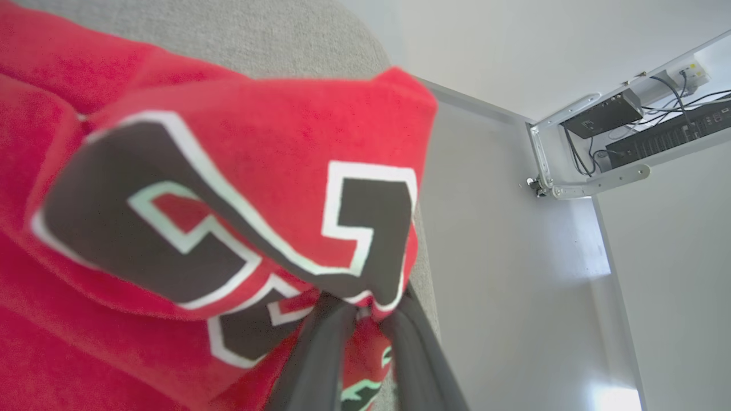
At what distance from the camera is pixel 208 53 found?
17.2cm

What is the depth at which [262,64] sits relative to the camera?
19.1cm

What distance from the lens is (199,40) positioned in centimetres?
17.2

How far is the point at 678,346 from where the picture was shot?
2.284 feet

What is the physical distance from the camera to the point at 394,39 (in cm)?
60.0

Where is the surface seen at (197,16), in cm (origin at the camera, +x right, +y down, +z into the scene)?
(-11.0, -12.3, 17.9)

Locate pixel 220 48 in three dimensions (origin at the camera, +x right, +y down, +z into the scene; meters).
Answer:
(-0.093, -0.100, 0.178)

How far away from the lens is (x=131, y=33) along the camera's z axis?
151 mm

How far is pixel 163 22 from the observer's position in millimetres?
165

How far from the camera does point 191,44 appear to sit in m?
0.169

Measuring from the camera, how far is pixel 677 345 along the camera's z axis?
69.6cm
